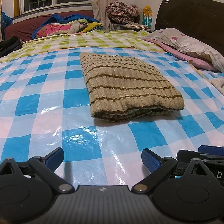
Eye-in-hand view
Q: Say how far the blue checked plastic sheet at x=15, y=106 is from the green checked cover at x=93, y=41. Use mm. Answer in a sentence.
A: The distance is about 664mm.
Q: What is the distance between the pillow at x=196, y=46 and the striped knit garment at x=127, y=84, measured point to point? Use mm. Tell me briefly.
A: Around 674mm.
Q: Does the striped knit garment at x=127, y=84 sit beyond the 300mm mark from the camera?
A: nope
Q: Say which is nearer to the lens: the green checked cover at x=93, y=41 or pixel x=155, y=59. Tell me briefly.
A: Pixel x=155, y=59, I think.
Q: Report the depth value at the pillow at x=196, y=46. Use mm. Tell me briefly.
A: Roughly 570mm.
